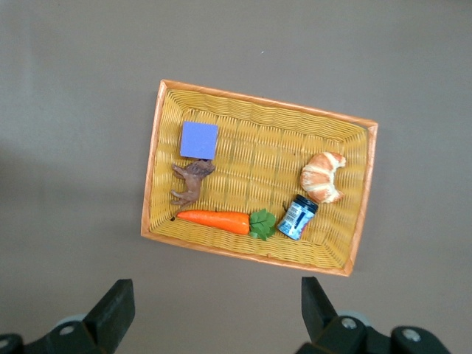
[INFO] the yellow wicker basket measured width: 39 centimetres
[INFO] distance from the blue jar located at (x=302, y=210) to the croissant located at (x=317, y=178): 7 centimetres
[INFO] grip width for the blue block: 6 centimetres
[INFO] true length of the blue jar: 8 centimetres
